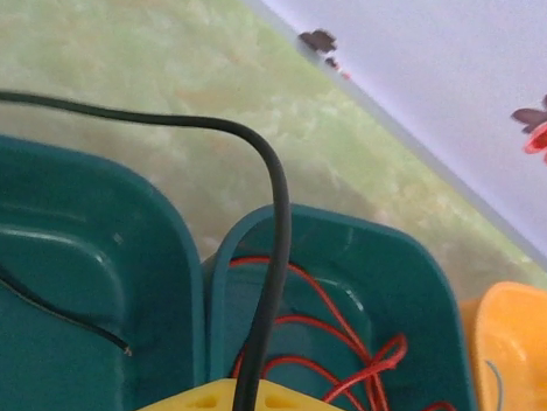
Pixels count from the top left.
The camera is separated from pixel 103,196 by 7 inches.
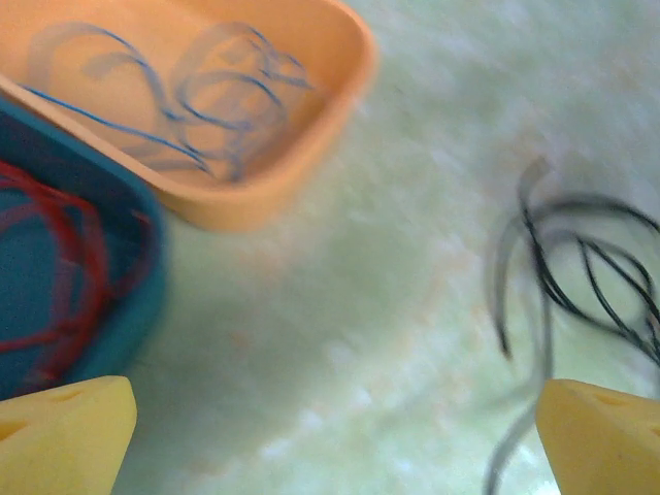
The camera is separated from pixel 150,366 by 8 inches.
